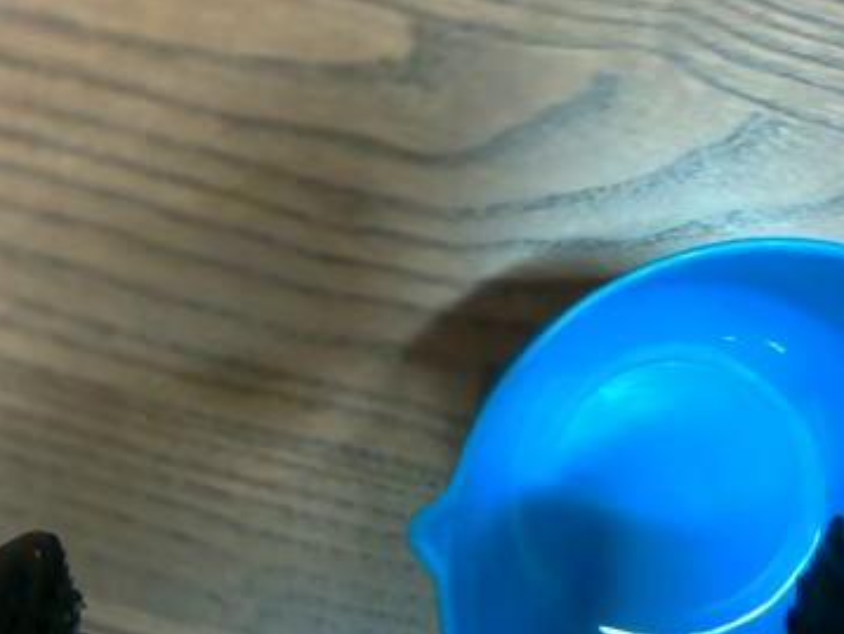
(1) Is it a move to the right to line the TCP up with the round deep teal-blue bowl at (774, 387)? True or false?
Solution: true
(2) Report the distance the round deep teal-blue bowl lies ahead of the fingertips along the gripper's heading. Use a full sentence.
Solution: The forward offset of the round deep teal-blue bowl from the gripper's fingertips along the tool axis is 48 mm.
